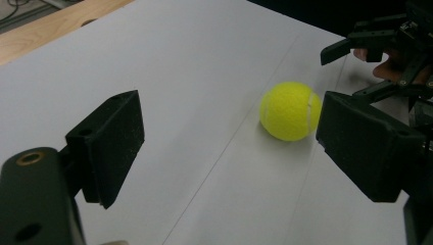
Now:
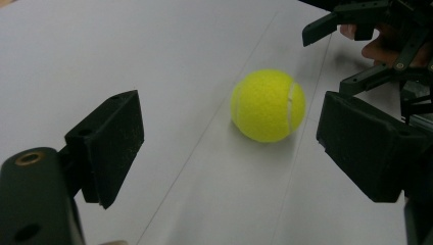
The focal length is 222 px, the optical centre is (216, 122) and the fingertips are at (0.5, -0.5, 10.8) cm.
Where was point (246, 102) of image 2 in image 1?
[274, 106]
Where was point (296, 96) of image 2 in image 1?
[314, 103]
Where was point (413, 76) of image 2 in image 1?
[414, 91]
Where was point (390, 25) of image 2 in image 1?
[396, 50]
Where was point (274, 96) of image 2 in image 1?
[296, 101]
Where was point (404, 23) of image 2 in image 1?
[407, 49]
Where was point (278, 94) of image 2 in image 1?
[300, 100]
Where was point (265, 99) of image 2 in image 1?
[290, 103]
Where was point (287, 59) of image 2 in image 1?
[307, 76]
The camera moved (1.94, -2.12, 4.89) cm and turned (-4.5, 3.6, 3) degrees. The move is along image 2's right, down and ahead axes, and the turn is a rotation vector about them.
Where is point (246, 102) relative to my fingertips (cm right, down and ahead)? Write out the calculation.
In image 1: (274, 106)
Lens distortion: small
With the camera's turn undone = (274, 106) rotated by (4.5, -3.6, -3) degrees = (258, 86)
Parallax in y = 86 - 102 = -16 px
Pixels from centre = 86 - 122 = -36 px
Depth = (focal length · move down - pixels from centre · move ahead) / parallax = (222 · (-2.12) - (-36) · 4.89) / (-16) = (-470.64 - (-176.04)) / (-16) = -294.6 / (-16) = 18.4 cm
Right of the camera = (x - centre x) · depth / focal length = (246 - 216) · 18.4 / 222 = 2.5 cm
Down from the camera = (y - centre y) · depth / focal length = (102 - 122) · 18.4 / 222 = -1.7 cm
From the fingertips = (right, down, depth) - fingertips = (2.5, -1.7, 18.4) - (0.5, -0.5, 10.8) = (2.0, -1.2, 7.6) cm
If I closed now, would that point be between the fingertips? no
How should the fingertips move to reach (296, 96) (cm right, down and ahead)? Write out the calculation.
In image 1: (314, 103)
Lens distortion: small
With the camera's turn undone = (314, 103) rotated by (4.5, -3.6, -3) degrees = (297, 81)
Parallax in y = 81 - 96 = -15 px
Pixels from centre = 81 - 122 = -41 px
Depth = (focal length · move down - pixels from centre · move ahead) / parallax = (222 · (-2.12) - (-41) · 4.89) / (-15) = (-470.64 - (-200.49)) / (-15) = -270.15 / (-15) = 18.0 cm
Right of the camera = (x - centre x) · depth / focal length = (296 - 216) · 18.0 / 222 = 6.5 cm
Down from the camera = (y - centre y) · depth / focal length = (96 - 122) · 18.0 / 222 = -2.1 cm
From the fingertips = (right, down, depth) - fingertips = (6.5, -2.1, 18.0) - (0.5, -0.5, 10.8) = (6.0, -1.6, 7.2) cm
If I closed now, would that point be between the fingertips? no
